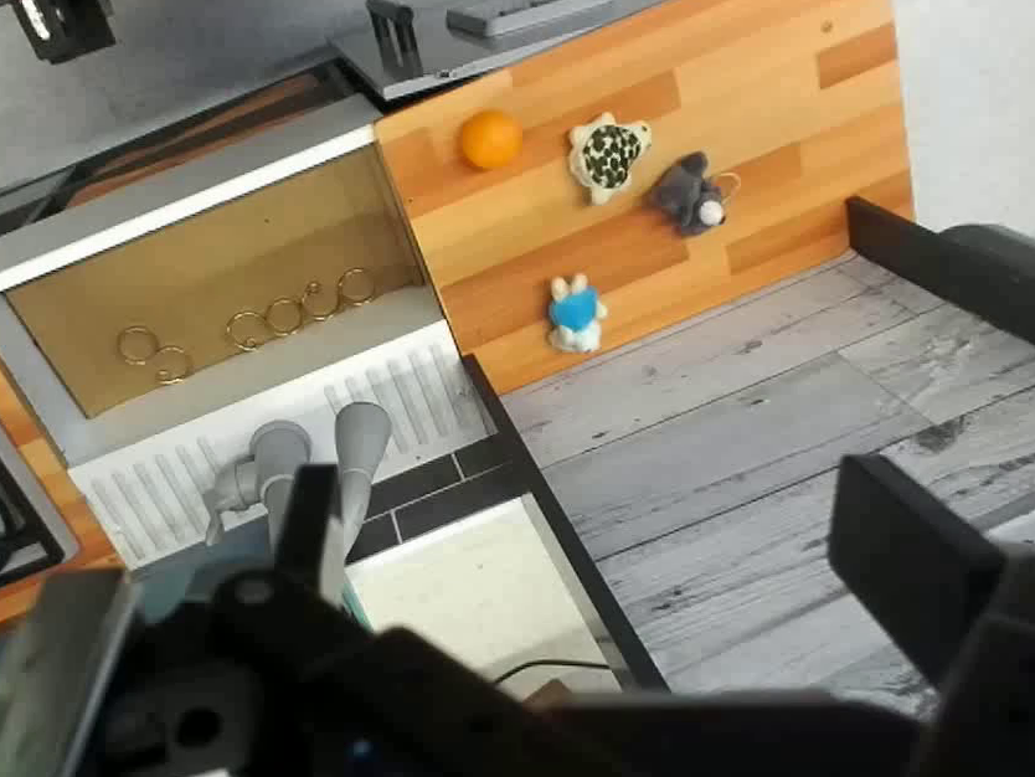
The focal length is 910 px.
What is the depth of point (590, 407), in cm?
79.2
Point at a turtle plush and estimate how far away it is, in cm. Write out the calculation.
Pixel: (611, 144)
Edges: (575, 175), (647, 125)
Span in pixels = sqrt((647 - 575)^2 + (175 - 125)^2) = 88 px
Actual span: about 6.9 cm
Depth = focal length * actual span / span in pixels = 910 * 6.9 / 88 = 71.4 cm
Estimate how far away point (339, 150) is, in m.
0.716
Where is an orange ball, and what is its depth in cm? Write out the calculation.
Pixel: (489, 132)
Edges: (459, 139), (521, 139)
Span in pixels = 521 - 459 = 62 px
Actual span: about 4.7 cm
Depth = focal length * actual span / span in pixels = 910 * 4.7 / 62 = 69.0 cm
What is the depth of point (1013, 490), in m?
0.582
